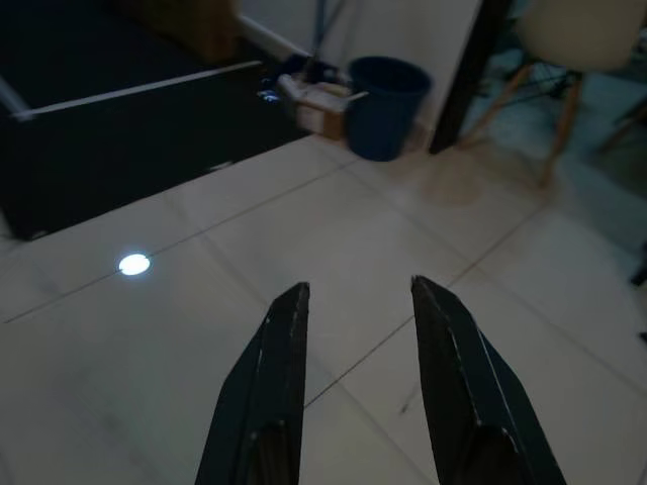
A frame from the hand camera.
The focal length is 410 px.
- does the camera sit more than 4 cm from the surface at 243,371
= yep
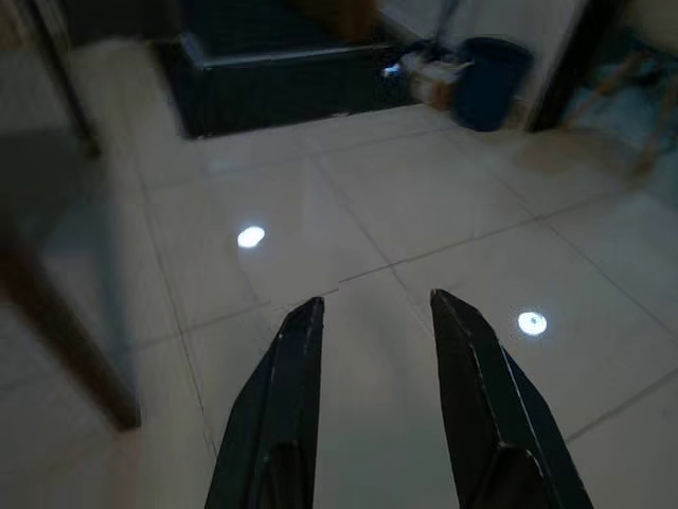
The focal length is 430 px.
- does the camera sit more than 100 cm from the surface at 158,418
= nope
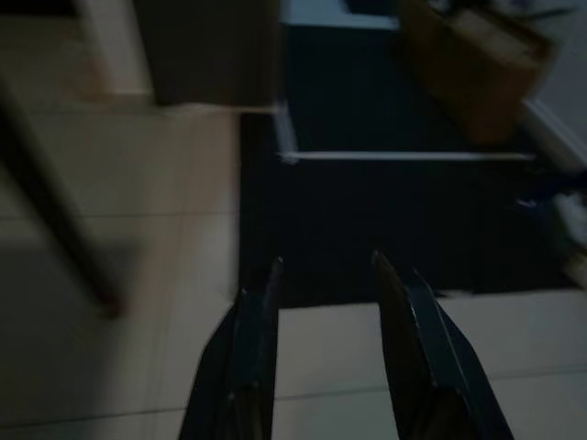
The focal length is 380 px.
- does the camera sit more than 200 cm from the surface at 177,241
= nope
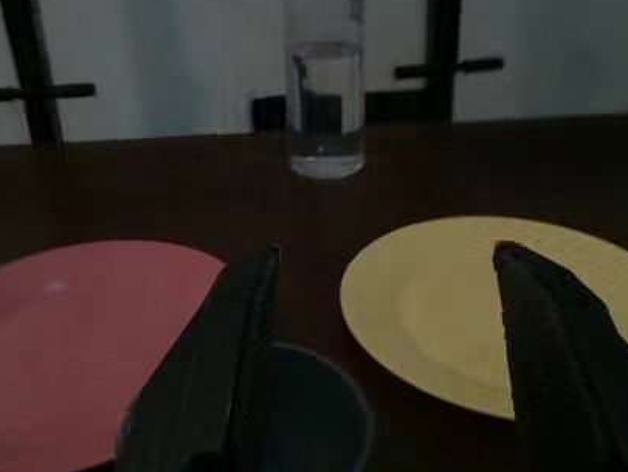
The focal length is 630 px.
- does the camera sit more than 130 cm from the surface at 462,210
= nope
